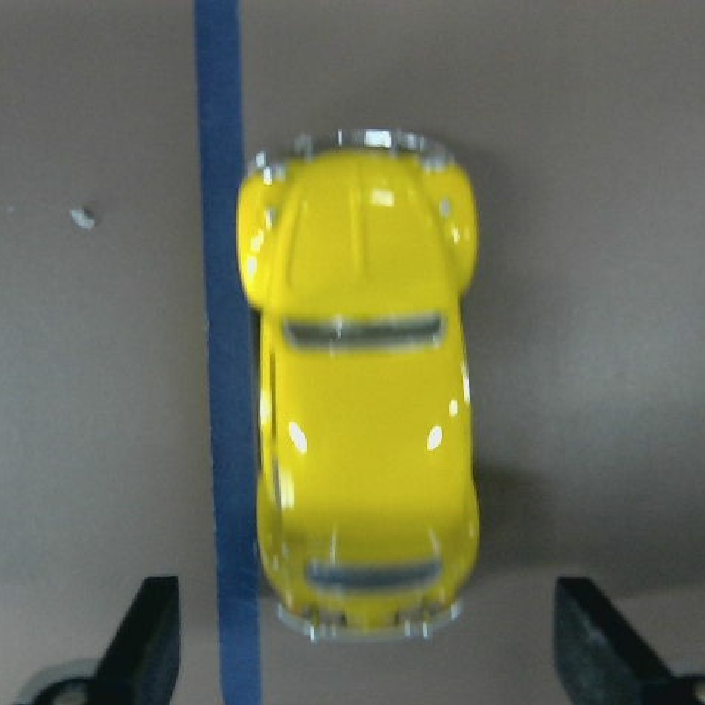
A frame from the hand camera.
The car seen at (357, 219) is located 0.09 m from the end effector's fingertips.
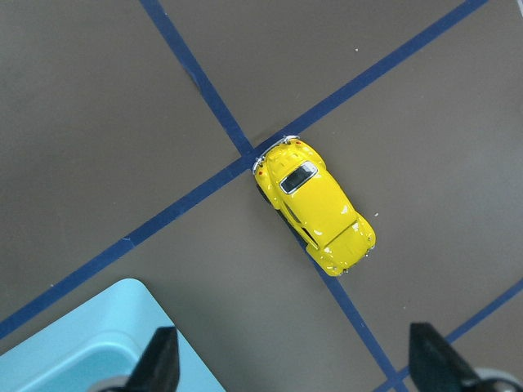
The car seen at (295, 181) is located 0.11 m from the end effector's fingertips.
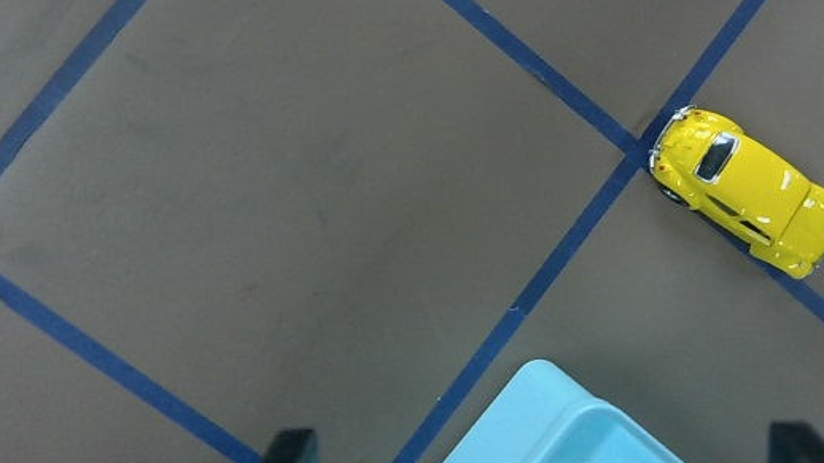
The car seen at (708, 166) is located 0.23 m from the end effector's fingertips.
